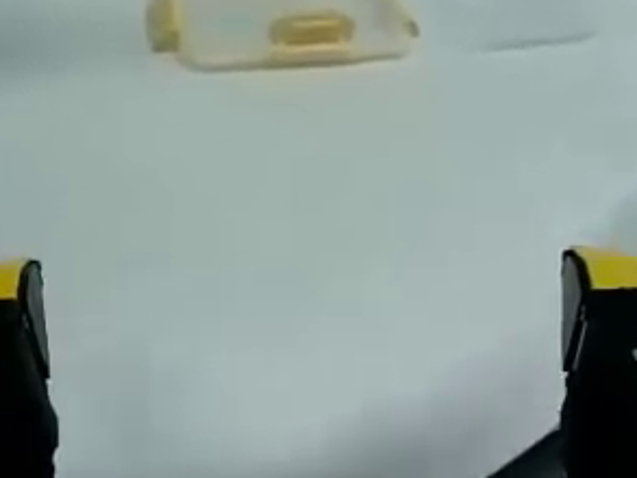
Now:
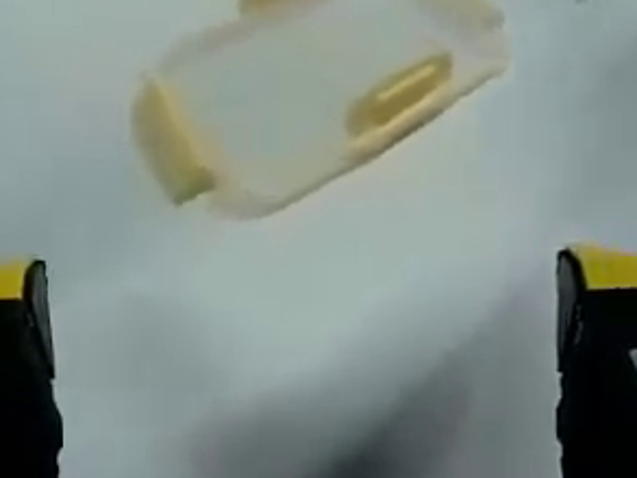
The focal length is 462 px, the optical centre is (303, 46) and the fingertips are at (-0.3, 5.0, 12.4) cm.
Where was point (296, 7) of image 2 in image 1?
out of view
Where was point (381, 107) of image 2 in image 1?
[293, 32]
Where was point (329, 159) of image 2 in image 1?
[251, 53]
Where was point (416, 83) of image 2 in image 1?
[322, 27]
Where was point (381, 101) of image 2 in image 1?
[294, 28]
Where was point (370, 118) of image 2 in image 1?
[284, 37]
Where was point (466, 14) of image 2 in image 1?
[394, 21]
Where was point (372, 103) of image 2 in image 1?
[288, 26]
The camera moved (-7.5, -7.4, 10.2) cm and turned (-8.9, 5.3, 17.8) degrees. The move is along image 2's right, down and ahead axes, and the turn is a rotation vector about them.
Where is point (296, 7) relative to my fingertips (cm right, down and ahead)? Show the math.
Match in image 1: out of view, so can't triangulate
Estimated depth: about 26.8 cm
Right of the camera = (x - centre x) * depth / focal length = (296 - 303) * 26.8 / 462 = -0.4 cm
Down from the camera = (y - centre y) * depth / focal length = (7 - 46) * 26.8 / 462 = -2.3 cm
Offset = (right, down, depth) - fingertips = (-0.4, -2.3, 26.8) - (-0.3, 5.0, 12.4) = (-0.1, -7.3, 14.4) cm
Between the fingers? no
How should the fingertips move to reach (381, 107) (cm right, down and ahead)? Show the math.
Match in image 1: (293, 32)
Lens distortion: small
Without the rotation = (293, 32) rotated by (8.9, -5.3, -17.8) degrees = (235, -29)
Shift in x = 235 - 381 = -146 px
Pixels from centre = 235 - 303 = -68 px
Depth = (focal length * move right - pixels from centre * move ahead) / shift = (462 * (-7.5) - (-68) * 10.2) / (-146) = (-3465 - (-693.6)) / (-146) = -2771.4 / (-146) = 19.0 cm
Right of the camera = (x - centre x) * depth / focal length = (381 - 303) * 19.0 / 462 = 3.2 cm
Down from the camera = (y - centre y) * depth / focal length = (107 - 46) * 19.0 / 462 = 2.5 cm
Offset = (right, down, depth) - fingertips = (3.2, 2.5, 19.0) - (-0.3, 5.0, 12.4) = (3.5, -2.5, 6.6) cm
Between the fingers? no
